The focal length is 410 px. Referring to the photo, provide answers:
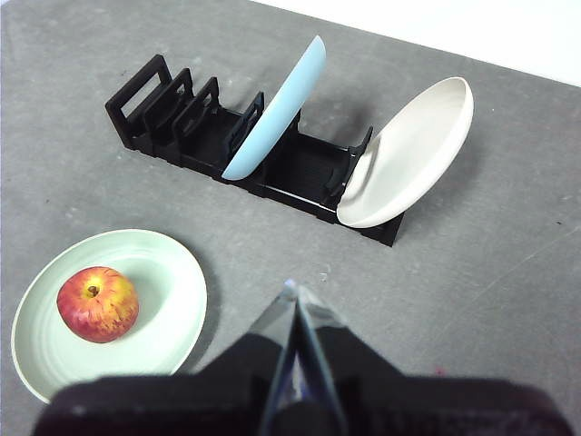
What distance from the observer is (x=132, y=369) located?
41.9 cm

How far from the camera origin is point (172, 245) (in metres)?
0.48

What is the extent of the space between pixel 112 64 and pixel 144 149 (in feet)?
0.72

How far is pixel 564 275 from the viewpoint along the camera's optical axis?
1.593 feet

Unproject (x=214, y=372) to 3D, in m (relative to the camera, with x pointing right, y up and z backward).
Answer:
(-0.016, -0.029, -0.077)

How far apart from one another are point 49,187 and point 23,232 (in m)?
0.07

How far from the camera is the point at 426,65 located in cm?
69.7

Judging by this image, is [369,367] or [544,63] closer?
[369,367]

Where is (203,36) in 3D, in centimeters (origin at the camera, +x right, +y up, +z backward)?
(-16.9, 32.3, -73.8)

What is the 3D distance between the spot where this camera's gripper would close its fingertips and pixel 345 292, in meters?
0.35

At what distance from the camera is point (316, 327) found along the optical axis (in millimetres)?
99

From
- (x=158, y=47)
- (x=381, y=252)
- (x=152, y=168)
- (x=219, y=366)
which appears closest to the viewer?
(x=219, y=366)

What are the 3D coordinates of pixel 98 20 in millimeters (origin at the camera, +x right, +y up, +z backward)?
(-369, 364, -761)

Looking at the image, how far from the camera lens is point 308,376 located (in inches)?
4.01

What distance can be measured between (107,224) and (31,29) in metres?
0.48

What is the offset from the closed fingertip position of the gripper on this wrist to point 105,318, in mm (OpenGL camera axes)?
(-185, -72, -263)

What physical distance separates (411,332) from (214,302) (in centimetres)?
22.2

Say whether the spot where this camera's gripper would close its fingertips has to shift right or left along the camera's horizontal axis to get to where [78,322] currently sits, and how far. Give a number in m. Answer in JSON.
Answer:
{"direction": "left", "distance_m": 0.207}

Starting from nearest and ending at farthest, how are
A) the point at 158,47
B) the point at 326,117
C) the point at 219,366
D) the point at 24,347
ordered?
1. the point at 219,366
2. the point at 24,347
3. the point at 326,117
4. the point at 158,47

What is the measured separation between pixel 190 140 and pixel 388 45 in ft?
1.31

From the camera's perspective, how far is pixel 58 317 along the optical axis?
17.45 inches

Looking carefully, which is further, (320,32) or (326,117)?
(320,32)

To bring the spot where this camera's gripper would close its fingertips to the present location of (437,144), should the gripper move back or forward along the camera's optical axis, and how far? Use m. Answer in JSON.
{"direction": "forward", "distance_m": 0.259}

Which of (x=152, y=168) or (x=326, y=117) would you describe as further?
(x=326, y=117)

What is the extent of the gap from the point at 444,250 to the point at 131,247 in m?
0.38

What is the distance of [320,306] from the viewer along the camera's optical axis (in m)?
0.11

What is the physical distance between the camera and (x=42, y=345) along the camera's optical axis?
423mm
